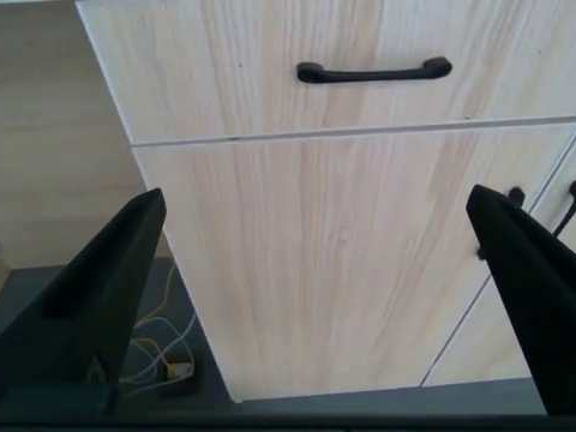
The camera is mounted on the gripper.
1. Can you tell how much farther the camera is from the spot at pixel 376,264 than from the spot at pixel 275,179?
5.8 in.
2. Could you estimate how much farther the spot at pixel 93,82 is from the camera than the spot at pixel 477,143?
16.9 in.
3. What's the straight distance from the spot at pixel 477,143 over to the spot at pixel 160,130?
12.4 in.
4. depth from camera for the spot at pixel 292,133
14.5 in.
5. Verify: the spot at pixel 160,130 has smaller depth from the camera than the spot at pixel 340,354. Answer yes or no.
Yes.
